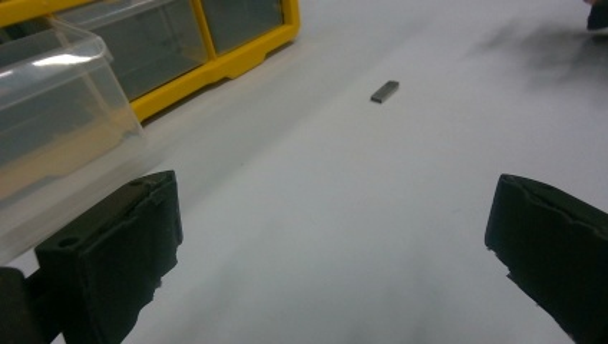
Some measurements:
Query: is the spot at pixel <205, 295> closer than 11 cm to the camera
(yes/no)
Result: No
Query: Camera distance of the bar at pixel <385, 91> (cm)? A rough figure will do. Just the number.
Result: 30
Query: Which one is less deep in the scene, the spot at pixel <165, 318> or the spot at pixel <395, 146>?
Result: spot at pixel <165, 318>
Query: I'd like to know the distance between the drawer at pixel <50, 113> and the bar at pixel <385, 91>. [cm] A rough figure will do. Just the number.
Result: 26
